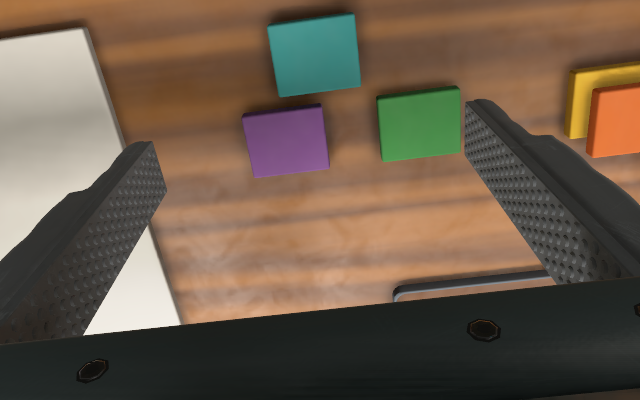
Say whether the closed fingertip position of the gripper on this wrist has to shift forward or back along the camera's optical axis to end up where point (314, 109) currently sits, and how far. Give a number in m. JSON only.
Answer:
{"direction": "forward", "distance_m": 0.150}

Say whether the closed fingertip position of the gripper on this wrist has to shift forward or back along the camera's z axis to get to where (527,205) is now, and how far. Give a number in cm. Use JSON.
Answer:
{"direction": "back", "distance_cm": 6.3}

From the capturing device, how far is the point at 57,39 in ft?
1.110

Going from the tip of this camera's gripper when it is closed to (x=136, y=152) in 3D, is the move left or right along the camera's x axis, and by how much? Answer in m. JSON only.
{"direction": "left", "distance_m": 0.068}

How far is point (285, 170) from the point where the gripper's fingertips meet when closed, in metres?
0.172

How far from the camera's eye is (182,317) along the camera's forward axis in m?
0.457

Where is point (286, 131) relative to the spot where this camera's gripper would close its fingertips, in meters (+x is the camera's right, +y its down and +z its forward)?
(-0.021, -0.029, 0.157)

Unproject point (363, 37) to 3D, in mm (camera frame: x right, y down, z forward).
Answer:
(31, -114, 346)

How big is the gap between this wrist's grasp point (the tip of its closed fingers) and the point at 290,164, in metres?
0.170

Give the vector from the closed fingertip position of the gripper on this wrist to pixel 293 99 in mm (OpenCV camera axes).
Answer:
(-16, -53, 158)

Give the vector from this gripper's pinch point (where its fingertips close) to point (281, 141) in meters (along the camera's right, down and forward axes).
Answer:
(-0.025, -0.022, 0.160)

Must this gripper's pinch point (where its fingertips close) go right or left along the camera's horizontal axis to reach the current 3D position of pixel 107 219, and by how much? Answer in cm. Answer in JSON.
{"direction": "left", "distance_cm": 6.4}

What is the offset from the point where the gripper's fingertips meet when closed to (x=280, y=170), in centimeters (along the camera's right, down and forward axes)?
(-2.6, -0.1, 17.1)

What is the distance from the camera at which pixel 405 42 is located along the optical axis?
0.347 m

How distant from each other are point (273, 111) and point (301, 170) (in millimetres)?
50

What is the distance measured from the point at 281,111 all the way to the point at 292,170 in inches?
1.84

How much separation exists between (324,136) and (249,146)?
0.057 metres

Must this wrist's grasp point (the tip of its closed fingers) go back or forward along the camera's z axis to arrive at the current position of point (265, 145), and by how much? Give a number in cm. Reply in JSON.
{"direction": "forward", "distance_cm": 16.2}

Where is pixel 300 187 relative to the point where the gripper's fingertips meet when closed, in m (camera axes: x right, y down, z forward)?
(-0.012, 0.012, 0.191)

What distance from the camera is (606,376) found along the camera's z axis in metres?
0.062
